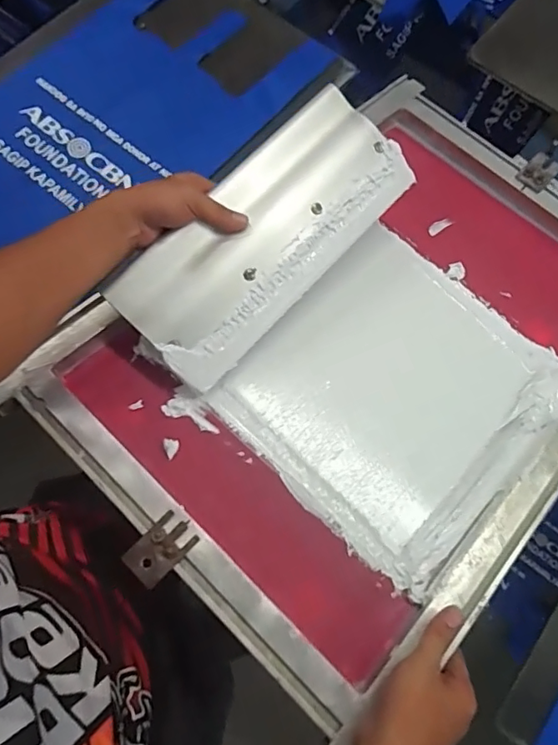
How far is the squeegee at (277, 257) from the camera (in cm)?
55.5
